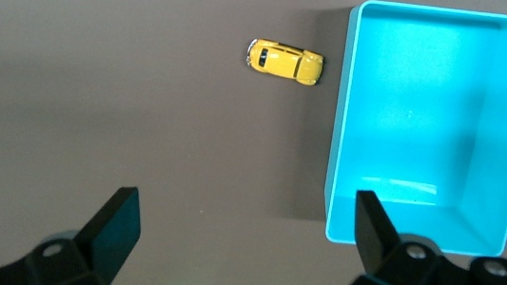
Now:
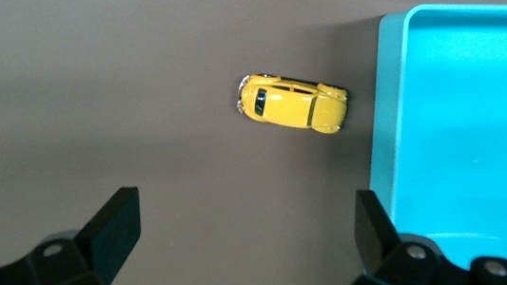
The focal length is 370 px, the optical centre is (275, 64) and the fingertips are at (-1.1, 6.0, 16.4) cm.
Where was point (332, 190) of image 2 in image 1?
[307, 127]
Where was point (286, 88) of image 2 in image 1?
[282, 50]
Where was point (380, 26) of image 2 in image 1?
[350, 14]
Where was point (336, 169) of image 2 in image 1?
[311, 112]
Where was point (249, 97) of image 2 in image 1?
[255, 54]
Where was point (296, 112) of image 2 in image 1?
[287, 67]
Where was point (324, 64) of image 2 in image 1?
[310, 36]
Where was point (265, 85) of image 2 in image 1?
[267, 46]
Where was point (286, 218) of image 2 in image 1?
[273, 145]
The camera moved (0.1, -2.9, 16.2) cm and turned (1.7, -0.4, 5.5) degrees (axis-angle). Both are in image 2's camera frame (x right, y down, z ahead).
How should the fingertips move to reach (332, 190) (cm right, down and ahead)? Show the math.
Same point in image 1: (307, 127)
Lens distortion: small
Without the rotation = (307, 127) rotated by (-1.7, 0.4, -5.5) degrees = (316, 135)
Disparity in y = 135 − 190 = -55 px
Pixels from centre = 135 − 64 = 71 px
Depth = (focal length × move down − pixels from centre × move ahead) / disparity = (370 × (-2.9) − 71 × 16.2) / (-55) = (-1073 − 1150.2) / (-55) = -2223.2 / (-55) = 40.4 cm
Right of the camera ≈ 6.3 cm
Down from the camera ≈ 13.9 cm
Offset = (right, down, depth) − fingertips = (6.3, 13.9, 40.4) − (-1.1, 6.0, 16.4) = (7.4, 7.9, 24.0) cm
Would the fingertips close on that exact spot? no
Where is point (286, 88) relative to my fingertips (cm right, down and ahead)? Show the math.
Same point in image 1: (282, 50)
Lens distortion: small
Without the rotation = (282, 50) rotated by (-1.7, 0.4, -5.5) degrees = (284, 60)
Disparity in y = 60 − 88 = -28 px
Pixels from centre = 60 − 64 = -4 px
Depth = (focal length × move down − pixels from centre × move ahead) / disparity = (370 × (-2.9) − (-4) × 16.2) / (-28) = (-1073 − (-64.8)) / (-28) = -1008.2 / (-28) = 36.0 cm
Right of the camera = (x − centre x) × depth / focal length = (286 − 275) × 36.0 / 370 = 1.1 cm
Down from the camera = (y − centre y) × depth / focal length = (88 − 64) × 36.0 / 370 = 2.3 cm
Offset = (right, down, depth) − fingertips = (1.1, 2.3, 36.0) − (-1.1, 6.0, 16.4) = (2.2, -3.7, 19.6) cm
Would the fingertips close on that exact spot? no
